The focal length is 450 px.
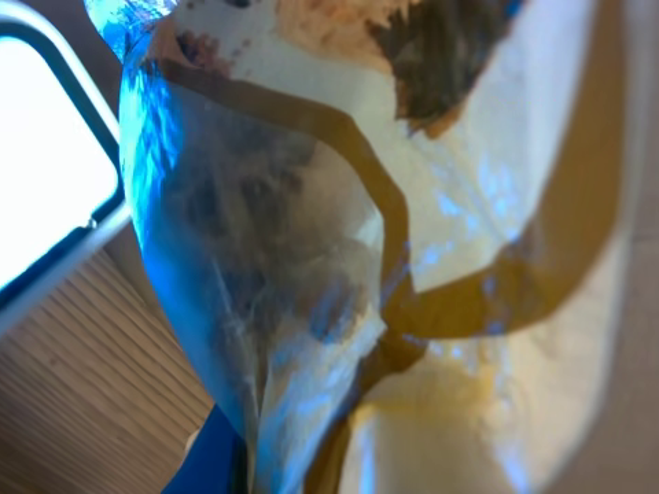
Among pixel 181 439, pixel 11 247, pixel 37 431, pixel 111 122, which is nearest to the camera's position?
pixel 11 247

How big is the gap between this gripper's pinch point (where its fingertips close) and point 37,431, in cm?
18.3

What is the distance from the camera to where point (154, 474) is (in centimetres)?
27.3

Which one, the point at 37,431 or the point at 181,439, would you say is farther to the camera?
the point at 181,439

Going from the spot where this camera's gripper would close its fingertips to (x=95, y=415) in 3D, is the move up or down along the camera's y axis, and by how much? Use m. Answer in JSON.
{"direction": "down", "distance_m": 0.060}

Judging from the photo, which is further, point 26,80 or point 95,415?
point 95,415

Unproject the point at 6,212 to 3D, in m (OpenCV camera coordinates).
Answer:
(-0.106, -0.011, 0.135)

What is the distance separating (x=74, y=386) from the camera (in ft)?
0.753

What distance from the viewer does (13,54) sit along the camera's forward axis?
13.5cm

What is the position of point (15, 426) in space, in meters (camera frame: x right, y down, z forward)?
(-0.148, 0.085, 0.196)

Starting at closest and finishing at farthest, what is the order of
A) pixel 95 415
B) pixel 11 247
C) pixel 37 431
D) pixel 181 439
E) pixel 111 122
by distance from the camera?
1. pixel 11 247
2. pixel 111 122
3. pixel 37 431
4. pixel 95 415
5. pixel 181 439

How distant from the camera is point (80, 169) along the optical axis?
155mm

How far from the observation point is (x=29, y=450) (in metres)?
0.200

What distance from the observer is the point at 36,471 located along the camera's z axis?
202 mm

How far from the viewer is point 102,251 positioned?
0.261 m

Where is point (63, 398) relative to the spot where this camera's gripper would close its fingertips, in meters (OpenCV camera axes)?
(-0.131, 0.046, 0.128)

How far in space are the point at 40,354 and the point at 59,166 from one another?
118mm

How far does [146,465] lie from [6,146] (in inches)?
8.50

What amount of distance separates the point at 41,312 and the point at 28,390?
39mm

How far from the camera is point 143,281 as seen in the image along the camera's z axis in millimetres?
289

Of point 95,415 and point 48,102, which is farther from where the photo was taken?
point 95,415

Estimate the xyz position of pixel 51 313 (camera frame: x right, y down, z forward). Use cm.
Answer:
(-14.8, 3.5, 22.3)

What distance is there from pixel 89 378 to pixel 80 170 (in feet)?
0.457

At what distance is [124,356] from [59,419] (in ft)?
0.177

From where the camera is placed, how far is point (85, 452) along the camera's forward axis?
22.9 centimetres

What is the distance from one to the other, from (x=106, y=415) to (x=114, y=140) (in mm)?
167
